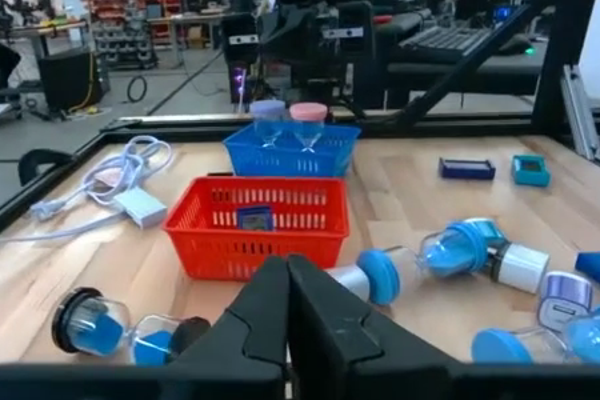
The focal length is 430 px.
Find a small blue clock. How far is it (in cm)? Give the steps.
Pixel: (531, 174)
Endpoints: (512, 170), (548, 170)
Size in pixels = 548 - 512 = 36 px
Physical size: about 4.1 cm
Depth = focal length * physical size / size in pixels = 430 * 4.1 / 36 = 49.0 cm
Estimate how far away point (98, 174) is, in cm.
58.8
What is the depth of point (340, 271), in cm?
33.2
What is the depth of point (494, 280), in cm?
35.7
